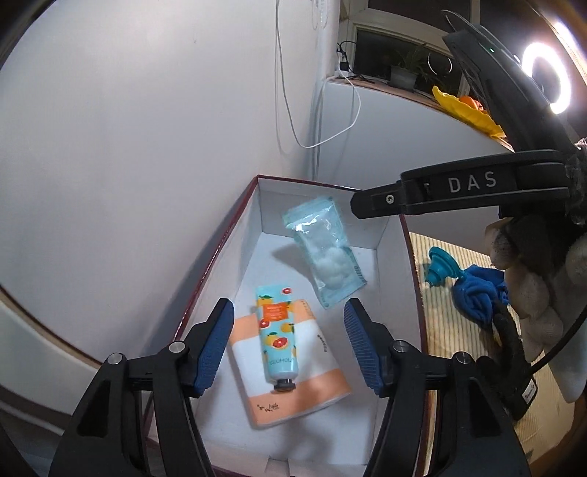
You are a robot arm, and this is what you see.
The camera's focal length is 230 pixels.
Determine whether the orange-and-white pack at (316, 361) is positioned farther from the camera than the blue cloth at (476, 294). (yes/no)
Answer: no
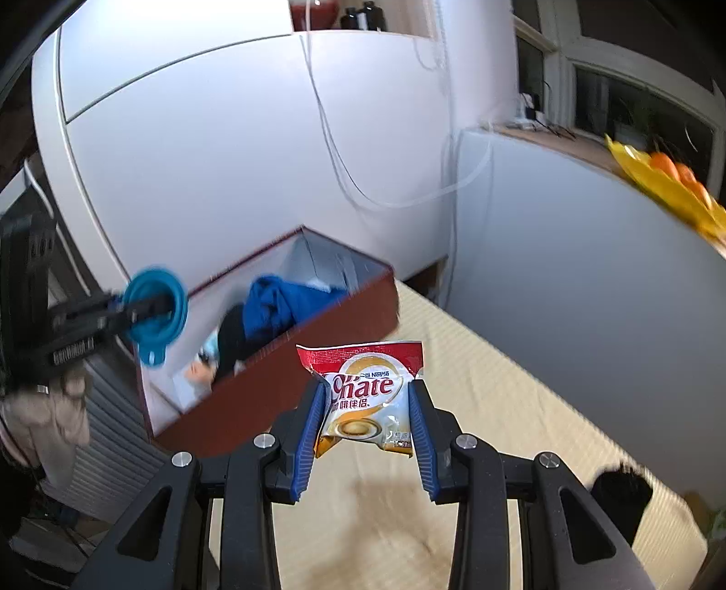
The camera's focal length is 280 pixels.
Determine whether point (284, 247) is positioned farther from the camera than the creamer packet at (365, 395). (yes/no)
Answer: yes
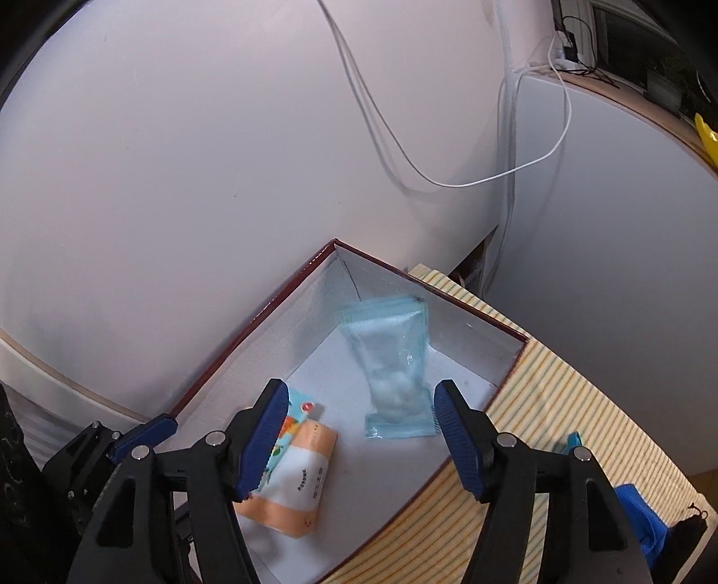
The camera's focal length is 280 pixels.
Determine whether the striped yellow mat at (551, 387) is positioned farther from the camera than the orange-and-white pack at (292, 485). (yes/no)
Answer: yes
